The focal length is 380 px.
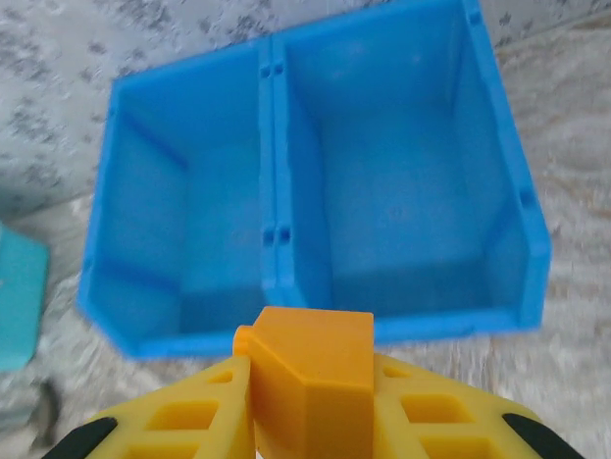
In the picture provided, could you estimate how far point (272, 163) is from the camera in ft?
0.866

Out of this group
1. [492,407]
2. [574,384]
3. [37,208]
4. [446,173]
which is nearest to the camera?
[492,407]

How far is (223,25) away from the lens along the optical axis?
0.314 meters

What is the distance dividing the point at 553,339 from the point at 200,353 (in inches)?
10.45

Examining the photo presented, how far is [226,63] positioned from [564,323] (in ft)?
1.091

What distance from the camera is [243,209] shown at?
0.387 m

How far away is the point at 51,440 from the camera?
360mm

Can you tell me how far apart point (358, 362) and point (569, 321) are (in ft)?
0.918

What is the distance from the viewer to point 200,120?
14.92 inches

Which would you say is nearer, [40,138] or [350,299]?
[350,299]

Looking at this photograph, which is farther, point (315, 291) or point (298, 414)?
point (315, 291)

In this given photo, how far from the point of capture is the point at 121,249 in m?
0.307

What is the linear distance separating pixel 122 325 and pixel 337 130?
263mm

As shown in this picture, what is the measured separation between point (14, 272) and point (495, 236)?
1.476 feet

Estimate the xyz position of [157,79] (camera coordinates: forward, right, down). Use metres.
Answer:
(0.327, -0.127, -0.129)

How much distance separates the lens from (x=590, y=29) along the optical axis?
0.355m

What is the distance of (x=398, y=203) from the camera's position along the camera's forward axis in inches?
13.55

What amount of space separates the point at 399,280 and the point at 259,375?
25.5 cm

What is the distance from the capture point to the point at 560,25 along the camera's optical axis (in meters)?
0.376

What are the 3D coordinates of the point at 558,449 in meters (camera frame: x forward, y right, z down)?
(0.053, 0.036, 0.031)

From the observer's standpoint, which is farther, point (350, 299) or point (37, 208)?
point (37, 208)

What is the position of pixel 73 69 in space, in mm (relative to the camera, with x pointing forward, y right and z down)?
(323, -198, -137)

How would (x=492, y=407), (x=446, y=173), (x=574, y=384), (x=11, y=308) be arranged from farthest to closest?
(x=11, y=308) > (x=446, y=173) > (x=574, y=384) > (x=492, y=407)
